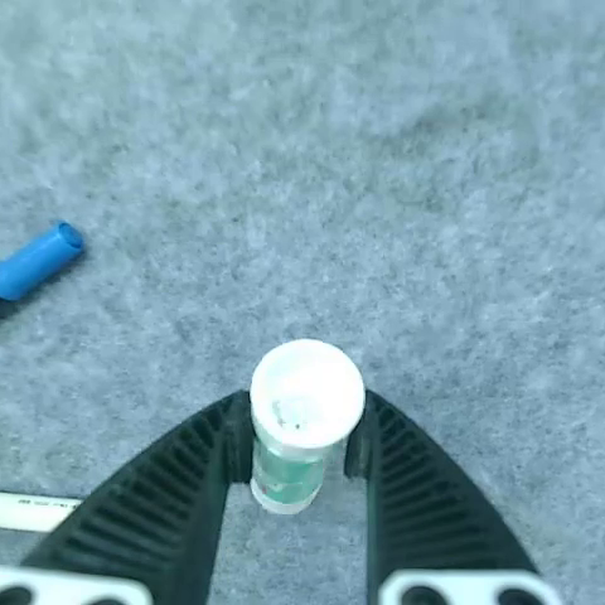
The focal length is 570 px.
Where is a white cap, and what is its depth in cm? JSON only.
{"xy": [305, 390], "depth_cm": 11.4}
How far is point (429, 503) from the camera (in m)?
0.093
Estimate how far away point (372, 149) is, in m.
0.138
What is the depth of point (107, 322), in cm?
15.9
